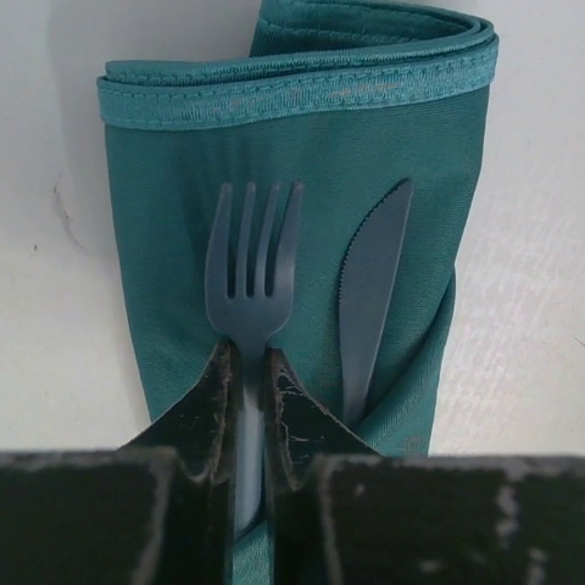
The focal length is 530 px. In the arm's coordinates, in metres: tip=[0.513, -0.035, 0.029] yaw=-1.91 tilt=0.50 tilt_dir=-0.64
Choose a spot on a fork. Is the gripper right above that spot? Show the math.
Fork: at (246, 311)
Spot straight below the gripper: (250, 336)
Offset right in the picture: about -0.004 m
Offset up in the picture: about 0.017 m
Picture right, in the arm's axes = (cos(yaw), sin(yaw)) = (cos(-1.91), sin(-1.91)) = (-0.333, -0.943)
Picture up, in the arm's axes = (-sin(yaw), cos(yaw)) = (0.943, -0.333)
Move = offset right * picture right + offset up * picture up = -0.004 * (-0.333, -0.943) + 0.017 * (0.943, -0.333) = (0.017, -0.002) m
Goal = tip + move = (0.513, -0.035) + (0.017, -0.002) = (0.530, -0.037) m
Distance to move = sqrt(0.017^2 + (-0.002)^2) = 0.017 m
Lined up (within 0.02 m)? 0.017 < 0.02, so yes
